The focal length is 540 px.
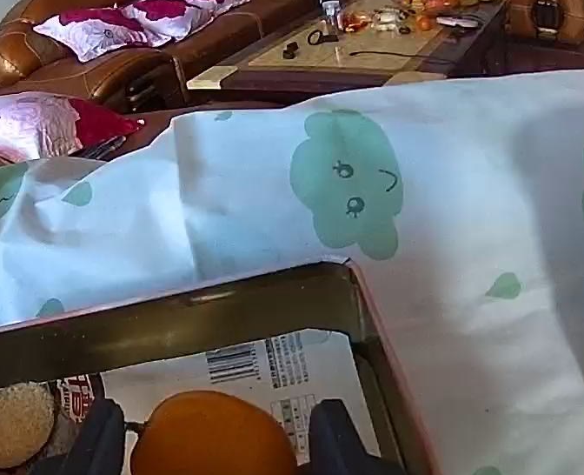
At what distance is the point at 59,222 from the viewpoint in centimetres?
21.4

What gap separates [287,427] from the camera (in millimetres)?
171

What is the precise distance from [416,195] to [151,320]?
113 mm

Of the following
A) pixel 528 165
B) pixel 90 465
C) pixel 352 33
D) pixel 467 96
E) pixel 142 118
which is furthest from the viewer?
pixel 352 33

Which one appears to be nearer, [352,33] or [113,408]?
[113,408]

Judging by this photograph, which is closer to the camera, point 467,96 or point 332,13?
point 467,96

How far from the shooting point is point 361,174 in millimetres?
211

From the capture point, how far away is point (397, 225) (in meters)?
0.209

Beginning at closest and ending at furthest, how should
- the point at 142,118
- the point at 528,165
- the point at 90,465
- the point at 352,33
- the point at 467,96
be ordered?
the point at 90,465
the point at 528,165
the point at 467,96
the point at 142,118
the point at 352,33

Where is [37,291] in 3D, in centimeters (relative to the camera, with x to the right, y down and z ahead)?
(-10.9, 2.3, 21.2)

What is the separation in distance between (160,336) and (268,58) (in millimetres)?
1576

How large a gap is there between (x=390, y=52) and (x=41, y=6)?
70.71 inches

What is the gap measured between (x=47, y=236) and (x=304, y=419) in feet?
0.431

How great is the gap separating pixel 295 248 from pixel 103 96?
1871 millimetres

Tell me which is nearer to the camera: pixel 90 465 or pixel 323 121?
pixel 90 465

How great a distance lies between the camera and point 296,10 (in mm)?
2917

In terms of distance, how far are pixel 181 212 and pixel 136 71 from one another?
1972 millimetres

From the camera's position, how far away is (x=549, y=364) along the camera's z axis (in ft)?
0.570

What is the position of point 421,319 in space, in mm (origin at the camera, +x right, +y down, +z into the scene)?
(49, 30, 197)

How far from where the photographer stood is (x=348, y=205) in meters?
0.209

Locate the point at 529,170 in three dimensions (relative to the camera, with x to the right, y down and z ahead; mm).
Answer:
(97, -28, 201)

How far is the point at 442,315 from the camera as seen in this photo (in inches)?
7.76

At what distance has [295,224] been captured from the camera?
0.208m
